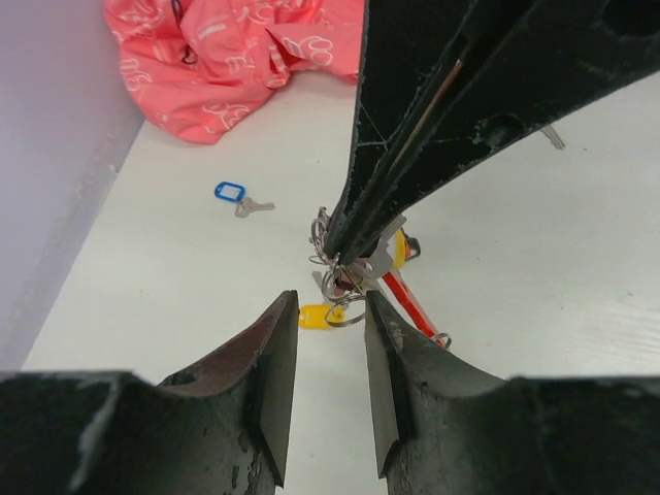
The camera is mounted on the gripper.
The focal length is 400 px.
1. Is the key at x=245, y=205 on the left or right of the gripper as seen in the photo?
left
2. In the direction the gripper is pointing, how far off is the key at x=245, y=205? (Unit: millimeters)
252 mm
